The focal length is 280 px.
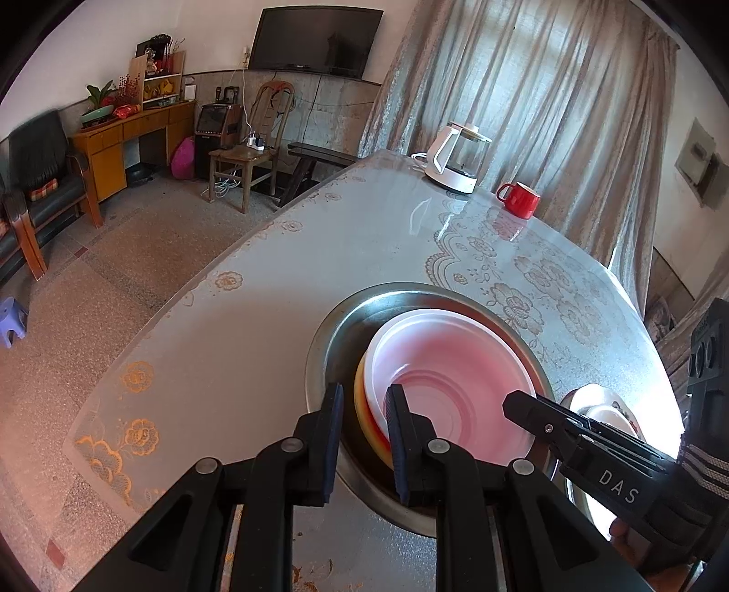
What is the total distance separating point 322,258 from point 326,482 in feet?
0.826

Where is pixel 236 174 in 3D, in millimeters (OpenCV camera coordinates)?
(-1027, -1184, 1908)

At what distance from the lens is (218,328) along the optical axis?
0.200m

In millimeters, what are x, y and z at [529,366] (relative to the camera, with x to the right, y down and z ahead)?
(129, 37, 186)

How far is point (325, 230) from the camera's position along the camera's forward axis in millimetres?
331

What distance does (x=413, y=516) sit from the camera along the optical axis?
0.302 feet

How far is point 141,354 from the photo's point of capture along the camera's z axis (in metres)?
0.163

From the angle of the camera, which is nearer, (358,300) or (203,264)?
(358,300)

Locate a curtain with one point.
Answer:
(524,91)

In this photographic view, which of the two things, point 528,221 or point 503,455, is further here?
point 528,221

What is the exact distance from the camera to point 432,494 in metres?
0.062

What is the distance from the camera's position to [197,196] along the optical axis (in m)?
1.813

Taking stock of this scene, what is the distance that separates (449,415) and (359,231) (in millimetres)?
252

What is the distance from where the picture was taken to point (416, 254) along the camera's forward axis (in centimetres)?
34.6

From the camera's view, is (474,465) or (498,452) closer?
(474,465)

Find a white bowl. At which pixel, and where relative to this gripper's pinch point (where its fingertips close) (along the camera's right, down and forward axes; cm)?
(449, 378), offset (6.6, 1.1, 7.1)

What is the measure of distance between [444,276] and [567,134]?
6.002ft

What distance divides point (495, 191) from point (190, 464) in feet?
6.668

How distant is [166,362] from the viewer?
0.167m
